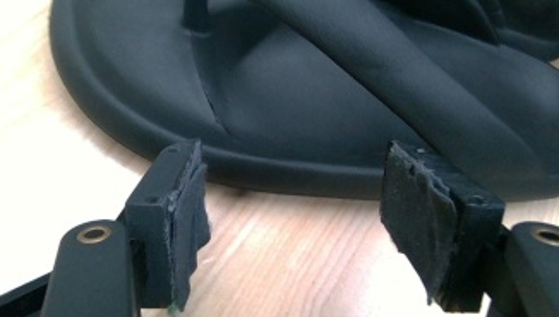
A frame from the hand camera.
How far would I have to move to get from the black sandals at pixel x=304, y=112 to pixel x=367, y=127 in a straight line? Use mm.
Around 30 mm.

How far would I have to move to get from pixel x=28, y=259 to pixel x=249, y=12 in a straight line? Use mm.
Around 136 mm.

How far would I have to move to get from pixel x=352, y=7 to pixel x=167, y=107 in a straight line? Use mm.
Around 77 mm.

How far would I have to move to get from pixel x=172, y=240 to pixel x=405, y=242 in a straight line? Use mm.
Around 58 mm.

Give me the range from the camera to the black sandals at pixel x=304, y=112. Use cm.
Around 16.2 cm.

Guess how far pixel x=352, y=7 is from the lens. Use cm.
Around 13.5 cm.

